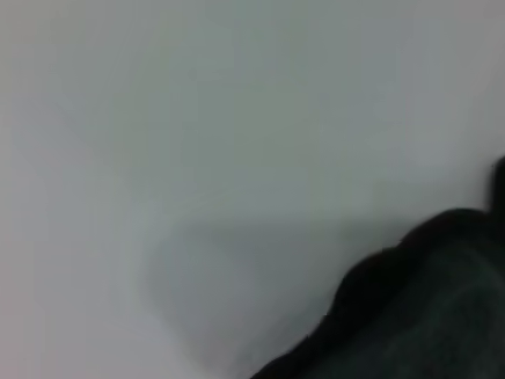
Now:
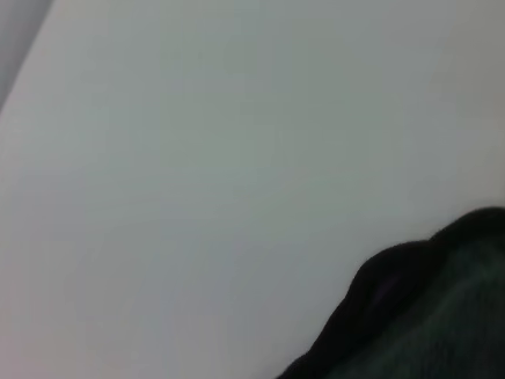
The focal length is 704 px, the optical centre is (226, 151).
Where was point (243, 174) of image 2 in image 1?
out of view
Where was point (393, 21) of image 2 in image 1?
out of view
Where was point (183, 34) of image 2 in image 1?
out of view
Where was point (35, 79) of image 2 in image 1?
out of view
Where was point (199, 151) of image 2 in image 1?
out of view
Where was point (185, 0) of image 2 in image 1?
out of view
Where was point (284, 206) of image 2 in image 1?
out of view
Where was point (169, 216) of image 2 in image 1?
out of view
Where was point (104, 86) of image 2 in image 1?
out of view
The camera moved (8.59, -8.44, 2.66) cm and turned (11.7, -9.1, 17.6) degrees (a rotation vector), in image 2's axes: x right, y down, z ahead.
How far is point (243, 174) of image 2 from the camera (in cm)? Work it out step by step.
Match in image 1: out of view, so can't triangulate
Depth by eye ≈ 28.6 cm
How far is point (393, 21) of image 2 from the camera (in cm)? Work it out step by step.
Match in image 1: out of view, so can't triangulate
Depth by eye ≈ 28.4 cm
